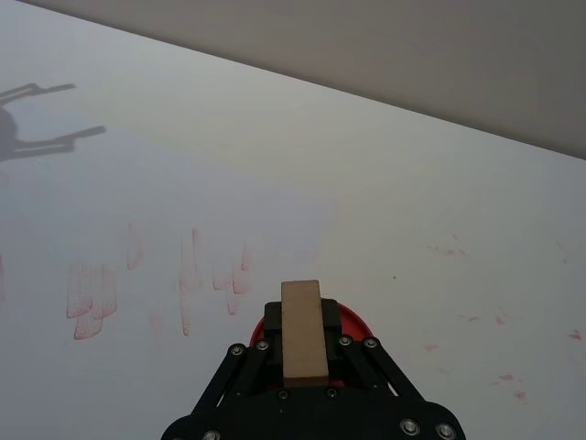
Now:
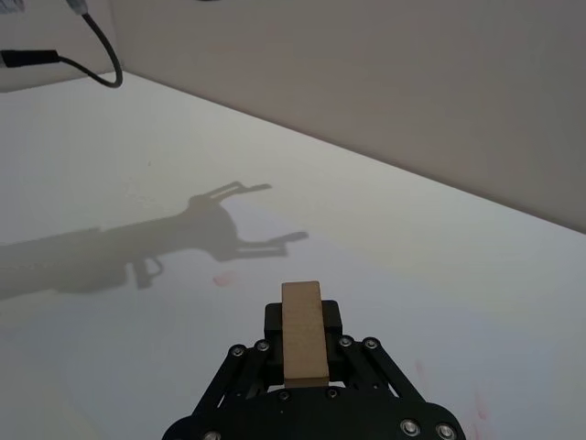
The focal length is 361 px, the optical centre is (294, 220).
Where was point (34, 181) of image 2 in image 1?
out of view
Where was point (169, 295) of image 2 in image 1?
out of view
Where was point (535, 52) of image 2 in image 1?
out of view
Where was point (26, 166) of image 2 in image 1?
out of view
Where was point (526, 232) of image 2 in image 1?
[345, 106]
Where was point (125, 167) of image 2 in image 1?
out of view
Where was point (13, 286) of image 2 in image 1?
out of view
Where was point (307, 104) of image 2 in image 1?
out of view
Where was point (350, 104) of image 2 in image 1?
out of view
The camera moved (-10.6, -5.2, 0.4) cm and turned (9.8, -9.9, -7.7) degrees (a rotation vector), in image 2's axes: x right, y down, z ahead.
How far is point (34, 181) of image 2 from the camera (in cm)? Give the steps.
Same point in image 1: out of view, so can't triangulate
Depth ≈ 36.4 cm
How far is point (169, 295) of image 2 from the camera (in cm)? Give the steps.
Same point in image 1: out of view, so can't triangulate
Depth ≈ 26.1 cm
